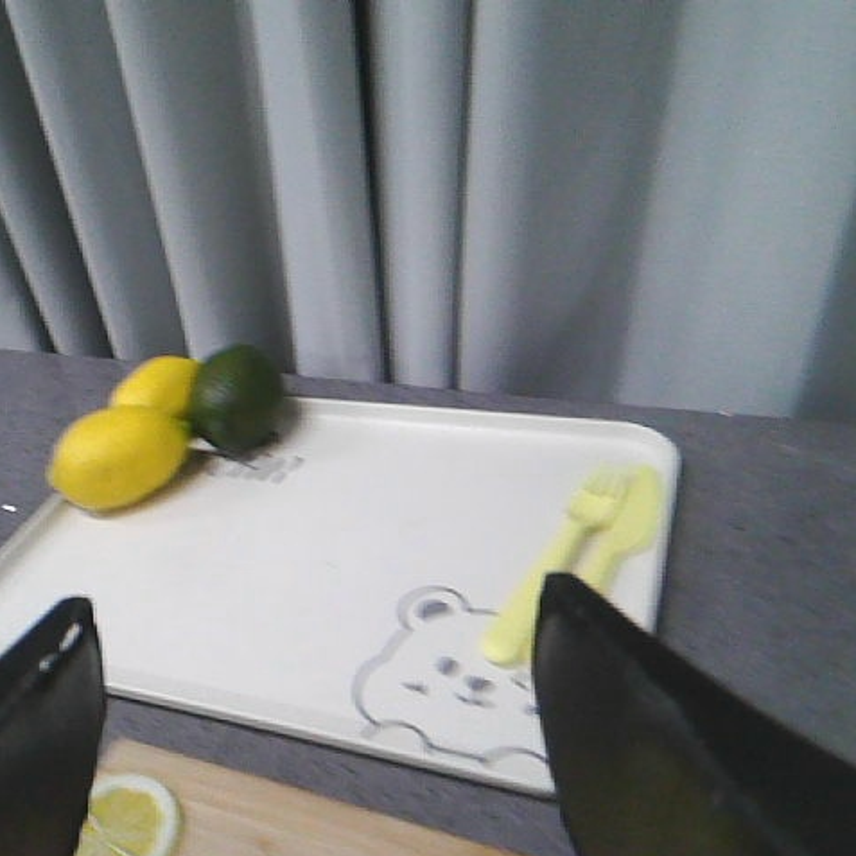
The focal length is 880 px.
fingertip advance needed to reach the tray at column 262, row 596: 32.3 centimetres
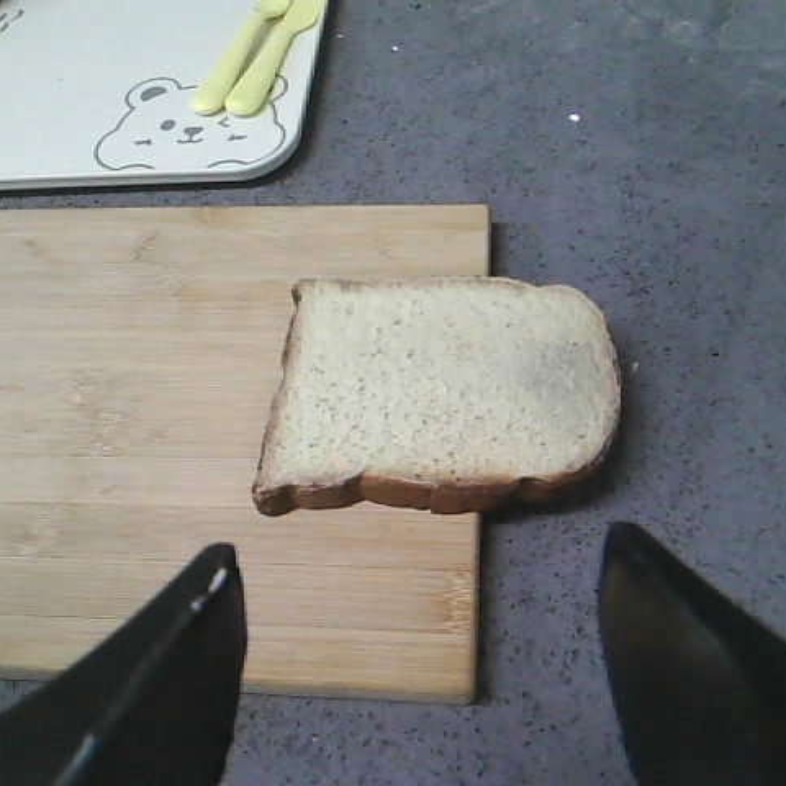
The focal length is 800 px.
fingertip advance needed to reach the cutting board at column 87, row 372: 24.1 centimetres
